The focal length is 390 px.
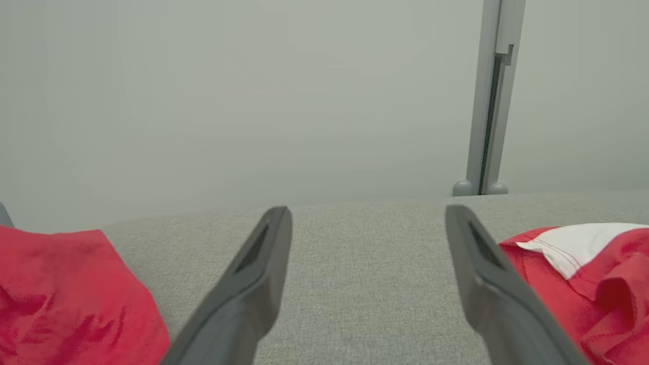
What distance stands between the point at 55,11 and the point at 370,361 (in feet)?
2.491

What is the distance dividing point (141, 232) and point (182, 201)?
387 millimetres

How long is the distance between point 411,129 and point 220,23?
1.243 feet

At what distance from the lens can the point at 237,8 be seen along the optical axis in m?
0.667

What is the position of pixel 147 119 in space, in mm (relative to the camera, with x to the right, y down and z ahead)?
(-322, -116, 766)

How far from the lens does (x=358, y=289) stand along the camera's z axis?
0.311 metres

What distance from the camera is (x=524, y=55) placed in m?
0.641

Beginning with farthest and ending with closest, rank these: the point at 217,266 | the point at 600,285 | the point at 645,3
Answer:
the point at 645,3 → the point at 217,266 → the point at 600,285

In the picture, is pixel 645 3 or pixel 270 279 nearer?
pixel 270 279

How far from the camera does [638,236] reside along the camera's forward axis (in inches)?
9.20

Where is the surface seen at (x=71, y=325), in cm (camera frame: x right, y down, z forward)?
(-14.8, 8.4, 24.4)

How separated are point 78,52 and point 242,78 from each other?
279 millimetres

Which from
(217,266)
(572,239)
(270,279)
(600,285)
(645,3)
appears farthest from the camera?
(645,3)

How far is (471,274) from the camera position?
0.079 m

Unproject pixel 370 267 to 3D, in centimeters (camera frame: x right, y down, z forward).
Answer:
(4.0, 7.3, 33.5)

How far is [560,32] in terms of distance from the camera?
61.8 centimetres

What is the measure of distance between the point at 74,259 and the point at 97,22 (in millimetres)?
556

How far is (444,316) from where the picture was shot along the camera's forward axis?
272mm

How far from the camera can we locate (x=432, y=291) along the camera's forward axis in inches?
11.69

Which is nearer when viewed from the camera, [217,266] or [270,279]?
[270,279]

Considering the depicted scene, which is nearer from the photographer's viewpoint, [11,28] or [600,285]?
[600,285]

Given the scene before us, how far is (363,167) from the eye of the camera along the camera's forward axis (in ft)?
2.537

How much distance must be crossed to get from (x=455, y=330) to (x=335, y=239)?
159mm
